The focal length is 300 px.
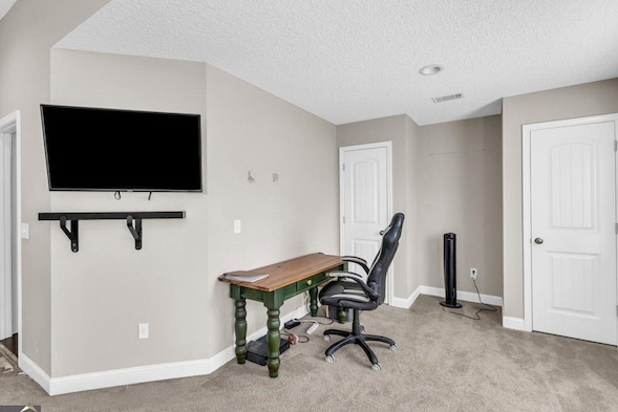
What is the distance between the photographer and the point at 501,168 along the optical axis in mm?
3872

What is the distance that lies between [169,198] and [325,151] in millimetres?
2332

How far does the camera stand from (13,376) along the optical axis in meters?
2.32

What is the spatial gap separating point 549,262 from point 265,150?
306 cm

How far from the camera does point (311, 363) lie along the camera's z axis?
2.53m

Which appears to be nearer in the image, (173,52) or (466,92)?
(173,52)

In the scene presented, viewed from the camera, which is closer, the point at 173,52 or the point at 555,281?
the point at 173,52

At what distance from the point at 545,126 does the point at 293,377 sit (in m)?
3.32

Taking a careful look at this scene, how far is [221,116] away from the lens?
255cm

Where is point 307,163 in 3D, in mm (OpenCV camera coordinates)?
(-13, -533, 3752)

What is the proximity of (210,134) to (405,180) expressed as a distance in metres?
2.49

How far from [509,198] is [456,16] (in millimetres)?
2131

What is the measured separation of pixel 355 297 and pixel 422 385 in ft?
2.53

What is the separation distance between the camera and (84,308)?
2.16 metres

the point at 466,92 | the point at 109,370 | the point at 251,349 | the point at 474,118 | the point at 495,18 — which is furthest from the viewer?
the point at 474,118

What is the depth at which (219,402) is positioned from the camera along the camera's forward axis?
80.2 inches

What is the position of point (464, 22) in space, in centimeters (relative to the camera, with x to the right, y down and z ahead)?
(98, -116, 190)

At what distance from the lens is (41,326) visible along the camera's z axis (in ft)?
7.25

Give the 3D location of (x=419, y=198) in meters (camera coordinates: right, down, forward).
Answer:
(1.61, -0.11, 4.43)

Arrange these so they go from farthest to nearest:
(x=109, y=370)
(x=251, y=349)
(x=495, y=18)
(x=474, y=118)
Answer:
(x=474, y=118), (x=251, y=349), (x=109, y=370), (x=495, y=18)

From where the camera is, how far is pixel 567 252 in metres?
2.95

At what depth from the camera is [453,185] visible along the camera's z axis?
13.8 feet
